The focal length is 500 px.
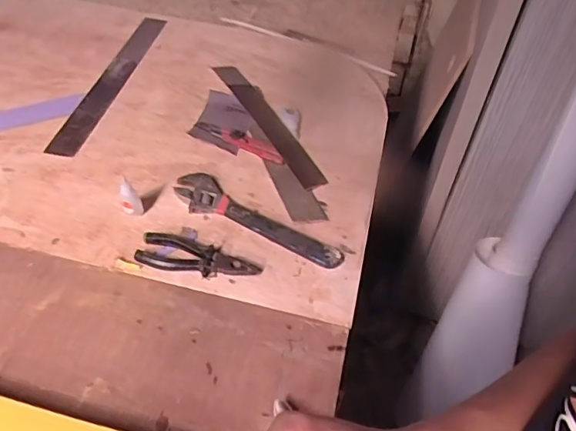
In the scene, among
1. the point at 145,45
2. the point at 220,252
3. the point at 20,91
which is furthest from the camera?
the point at 145,45

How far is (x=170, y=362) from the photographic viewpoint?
0.633m

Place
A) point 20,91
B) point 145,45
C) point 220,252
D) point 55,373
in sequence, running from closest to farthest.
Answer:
point 55,373 → point 220,252 → point 20,91 → point 145,45

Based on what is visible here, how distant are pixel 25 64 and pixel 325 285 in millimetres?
724

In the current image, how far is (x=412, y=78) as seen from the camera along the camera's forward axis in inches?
76.17

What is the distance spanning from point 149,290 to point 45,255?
165mm

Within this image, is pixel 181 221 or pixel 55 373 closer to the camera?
pixel 55 373

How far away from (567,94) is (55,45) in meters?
1.017

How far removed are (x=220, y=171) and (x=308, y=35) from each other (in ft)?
1.567

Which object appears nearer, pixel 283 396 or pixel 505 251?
pixel 283 396

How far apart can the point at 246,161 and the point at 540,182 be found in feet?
1.825

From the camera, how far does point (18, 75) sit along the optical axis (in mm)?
955

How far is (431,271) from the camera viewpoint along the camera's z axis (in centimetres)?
149.9

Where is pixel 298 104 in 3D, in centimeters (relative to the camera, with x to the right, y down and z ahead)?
(2.0, -21.4, 96.0)

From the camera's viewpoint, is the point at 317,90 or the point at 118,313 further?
the point at 317,90

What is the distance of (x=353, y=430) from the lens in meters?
0.285

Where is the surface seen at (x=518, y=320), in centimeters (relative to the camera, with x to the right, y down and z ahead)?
(52.5, 23.9, 113.5)

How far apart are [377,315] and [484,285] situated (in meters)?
0.685

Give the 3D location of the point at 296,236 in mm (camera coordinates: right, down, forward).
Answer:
(13, 33, 779)

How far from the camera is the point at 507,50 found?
864 mm

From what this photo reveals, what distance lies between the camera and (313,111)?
93.8 centimetres

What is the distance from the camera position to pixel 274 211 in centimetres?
81.1

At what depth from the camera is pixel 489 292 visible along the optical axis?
3.525 ft
